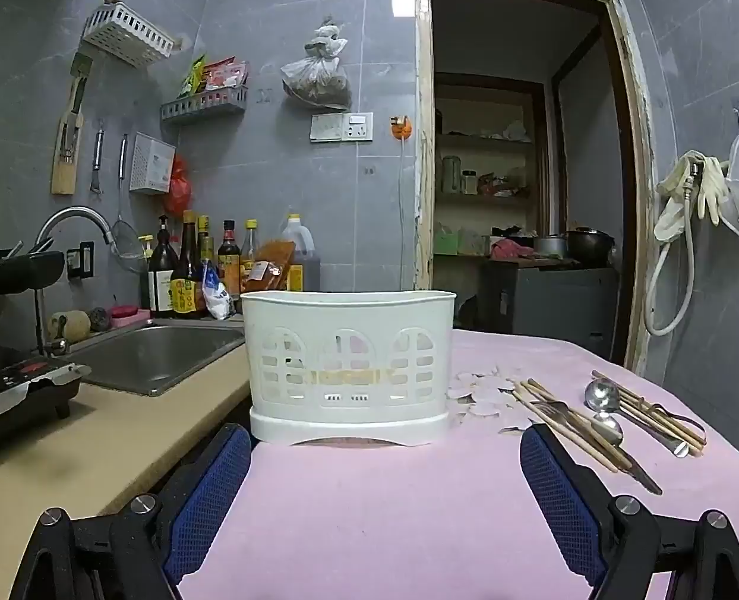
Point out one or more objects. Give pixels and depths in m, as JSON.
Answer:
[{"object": "white slotted utensil holder", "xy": [350, 367], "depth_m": 0.285}, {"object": "pink tablecloth", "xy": [380, 551], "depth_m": 0.163}, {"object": "sink", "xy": [154, 349], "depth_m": 0.749}]

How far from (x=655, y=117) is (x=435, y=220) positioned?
1534mm

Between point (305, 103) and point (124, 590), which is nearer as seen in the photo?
point (124, 590)

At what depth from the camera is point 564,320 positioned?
50.39 inches

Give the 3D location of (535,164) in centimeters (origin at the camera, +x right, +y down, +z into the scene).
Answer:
(102.6, -86.5, 200.8)

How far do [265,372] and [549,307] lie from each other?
124.8 centimetres

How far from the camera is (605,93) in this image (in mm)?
1205

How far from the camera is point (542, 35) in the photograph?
1566mm

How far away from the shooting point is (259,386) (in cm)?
30.1

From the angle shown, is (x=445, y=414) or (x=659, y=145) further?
(x=659, y=145)

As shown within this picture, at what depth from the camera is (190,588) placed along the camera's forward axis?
0.121 m

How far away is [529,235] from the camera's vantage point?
2046mm

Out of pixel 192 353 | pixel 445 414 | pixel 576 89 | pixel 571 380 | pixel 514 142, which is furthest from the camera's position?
pixel 514 142

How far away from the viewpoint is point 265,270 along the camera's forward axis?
858 mm

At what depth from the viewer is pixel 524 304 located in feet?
4.171

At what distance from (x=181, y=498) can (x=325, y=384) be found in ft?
0.723

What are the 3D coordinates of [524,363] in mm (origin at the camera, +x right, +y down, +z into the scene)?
(240, 95, 521)

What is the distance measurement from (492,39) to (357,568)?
8.493 ft
